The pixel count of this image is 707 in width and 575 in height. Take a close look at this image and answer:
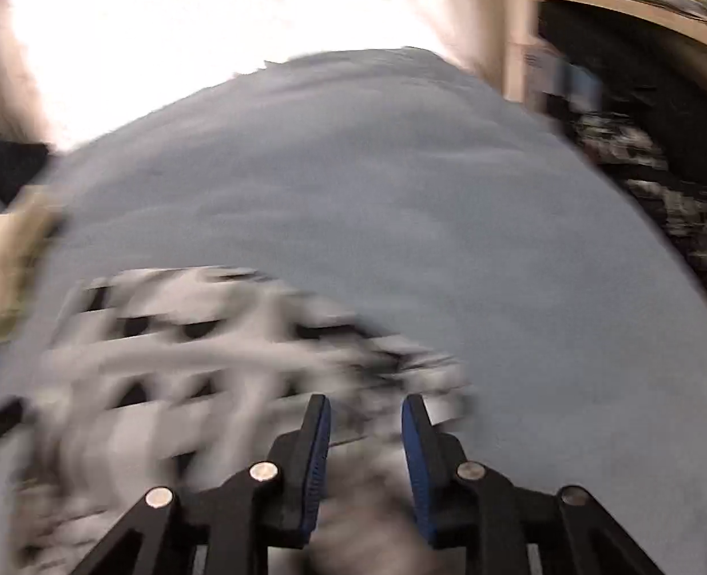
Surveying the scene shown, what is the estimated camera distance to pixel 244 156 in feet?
1.423

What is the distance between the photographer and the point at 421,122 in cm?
43.6

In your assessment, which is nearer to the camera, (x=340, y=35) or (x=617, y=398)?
(x=617, y=398)

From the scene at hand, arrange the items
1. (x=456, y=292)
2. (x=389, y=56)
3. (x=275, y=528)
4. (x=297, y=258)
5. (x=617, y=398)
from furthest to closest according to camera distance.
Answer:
(x=389, y=56)
(x=297, y=258)
(x=456, y=292)
(x=617, y=398)
(x=275, y=528)

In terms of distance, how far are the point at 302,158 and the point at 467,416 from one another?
1.124 ft

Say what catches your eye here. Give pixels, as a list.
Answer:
- garment [193,355]

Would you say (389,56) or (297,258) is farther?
(389,56)

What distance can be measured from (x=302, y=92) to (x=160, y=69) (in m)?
0.641

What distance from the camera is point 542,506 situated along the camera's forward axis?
0.060m

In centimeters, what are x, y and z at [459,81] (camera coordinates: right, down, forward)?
(19.8, -39.8, 56.5)

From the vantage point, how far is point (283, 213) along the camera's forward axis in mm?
332

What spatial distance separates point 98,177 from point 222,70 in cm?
55.5

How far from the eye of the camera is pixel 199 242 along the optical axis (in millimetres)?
322

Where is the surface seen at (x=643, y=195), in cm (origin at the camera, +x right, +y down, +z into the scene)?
(45.9, -15.9, 40.2)

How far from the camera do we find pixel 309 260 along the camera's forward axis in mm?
282

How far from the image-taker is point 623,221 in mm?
275

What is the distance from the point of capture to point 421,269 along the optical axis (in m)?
0.260

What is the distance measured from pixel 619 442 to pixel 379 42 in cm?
105.8
